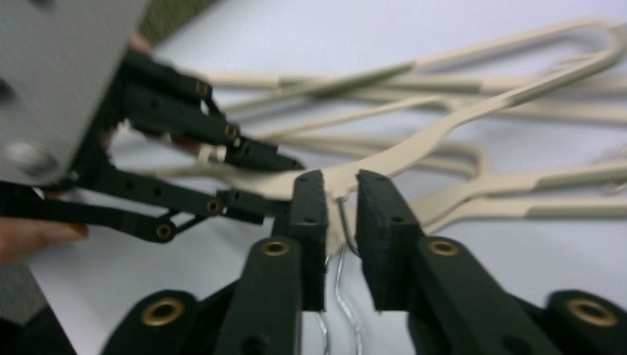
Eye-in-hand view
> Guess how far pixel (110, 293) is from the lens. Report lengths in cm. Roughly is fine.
Depth: 20 centimeters.
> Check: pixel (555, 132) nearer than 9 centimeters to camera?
no
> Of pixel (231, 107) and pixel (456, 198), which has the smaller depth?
pixel (456, 198)
